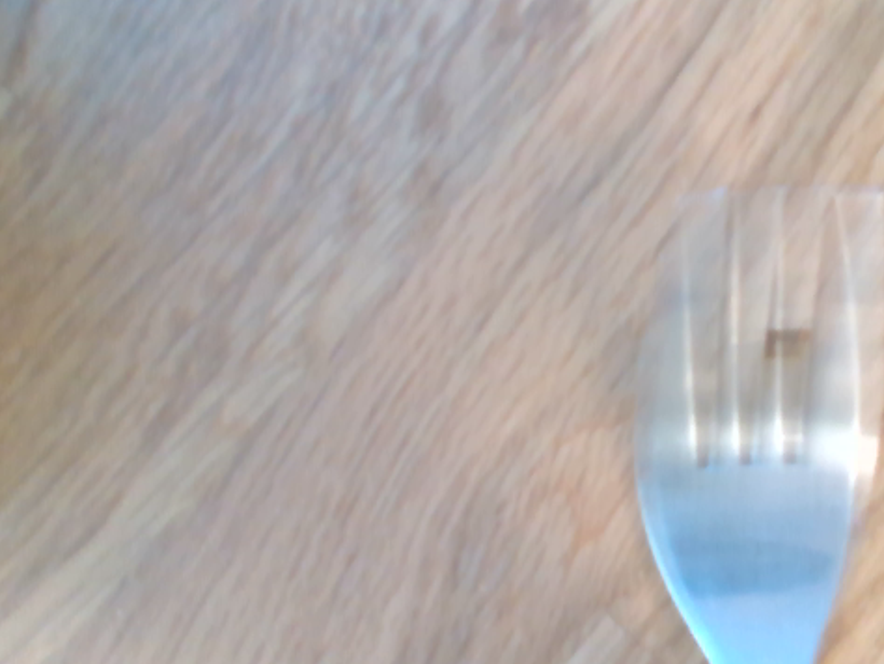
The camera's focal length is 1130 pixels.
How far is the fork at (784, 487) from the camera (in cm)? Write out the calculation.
True size ≈ 3.0 cm
Edge pixels: (636, 477), (866, 493)
Size in the image = √((866 - 636)² + (493 - 477)²) = 231 px
Distance from the camera = focal length × true size / size in the image = 1130 × 3.0 / 231 = 14.7 cm
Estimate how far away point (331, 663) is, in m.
0.147
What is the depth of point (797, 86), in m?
0.150
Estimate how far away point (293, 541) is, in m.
0.147
